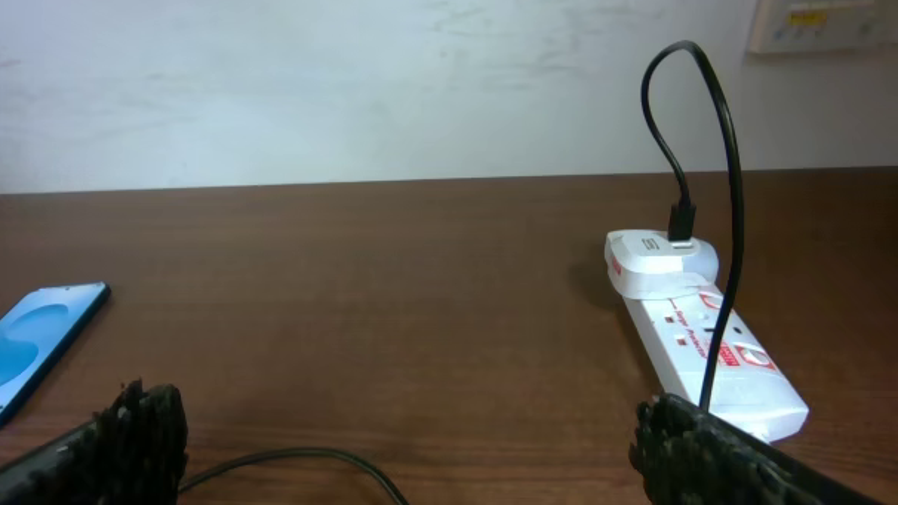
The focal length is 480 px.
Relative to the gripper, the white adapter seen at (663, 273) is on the right.
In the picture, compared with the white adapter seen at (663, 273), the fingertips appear lower.
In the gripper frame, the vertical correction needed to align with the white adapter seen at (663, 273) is 90 mm down.
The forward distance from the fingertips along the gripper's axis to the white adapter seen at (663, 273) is 223 mm.
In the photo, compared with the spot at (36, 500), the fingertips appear higher.
